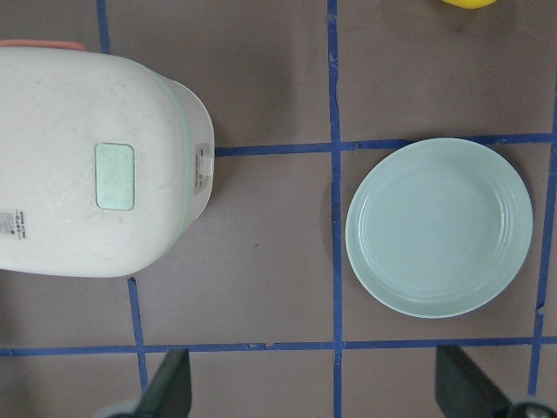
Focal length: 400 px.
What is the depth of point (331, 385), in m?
0.506
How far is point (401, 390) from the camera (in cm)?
50.4
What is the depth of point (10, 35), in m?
0.434
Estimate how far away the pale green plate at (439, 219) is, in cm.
43.2
